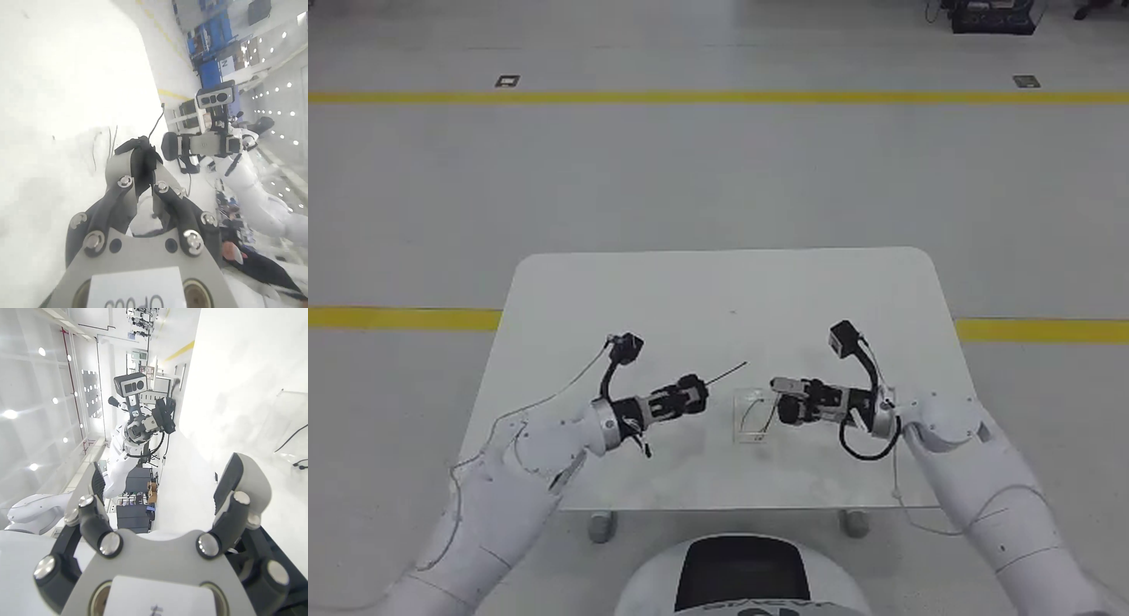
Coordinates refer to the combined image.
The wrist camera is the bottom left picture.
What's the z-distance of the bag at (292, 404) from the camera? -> 7 inches
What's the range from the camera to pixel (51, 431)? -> 201 inches
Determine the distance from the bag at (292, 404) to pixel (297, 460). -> 3 inches
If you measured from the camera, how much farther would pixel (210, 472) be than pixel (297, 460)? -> 53 inches
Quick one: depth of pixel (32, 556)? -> 13 inches
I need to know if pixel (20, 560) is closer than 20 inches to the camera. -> Yep
